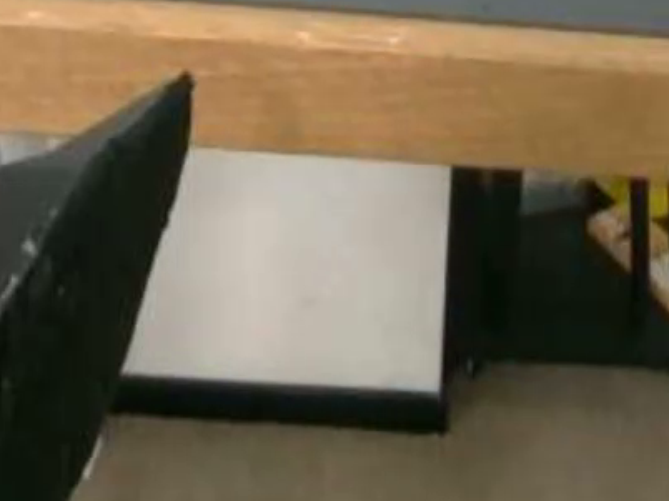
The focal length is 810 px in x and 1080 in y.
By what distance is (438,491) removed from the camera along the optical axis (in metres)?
1.106

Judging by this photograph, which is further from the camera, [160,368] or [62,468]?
[160,368]

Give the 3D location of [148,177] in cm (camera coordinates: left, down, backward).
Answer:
(2.5, -0.8, -11.6)

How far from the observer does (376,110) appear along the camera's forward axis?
7.59 inches

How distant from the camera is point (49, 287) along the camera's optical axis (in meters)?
0.093

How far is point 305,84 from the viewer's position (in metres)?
0.192

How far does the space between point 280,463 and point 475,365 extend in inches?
11.52

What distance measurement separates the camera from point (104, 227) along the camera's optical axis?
0.341 feet

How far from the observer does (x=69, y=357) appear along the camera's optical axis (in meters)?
0.097

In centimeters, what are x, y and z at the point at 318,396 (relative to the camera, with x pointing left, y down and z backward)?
(1.8, 15.0, -116.5)

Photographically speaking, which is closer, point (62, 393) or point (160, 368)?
point (62, 393)

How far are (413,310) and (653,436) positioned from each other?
38.5 cm

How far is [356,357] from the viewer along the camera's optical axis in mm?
1143

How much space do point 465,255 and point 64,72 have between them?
0.988 m

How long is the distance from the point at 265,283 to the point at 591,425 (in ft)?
1.621

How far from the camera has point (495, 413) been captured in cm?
118.5

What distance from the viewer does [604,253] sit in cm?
129.2

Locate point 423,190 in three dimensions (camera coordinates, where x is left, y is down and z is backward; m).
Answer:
(-0.114, -0.058, -1.024)

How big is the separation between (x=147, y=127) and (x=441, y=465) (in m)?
1.059

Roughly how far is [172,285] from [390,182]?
317 millimetres
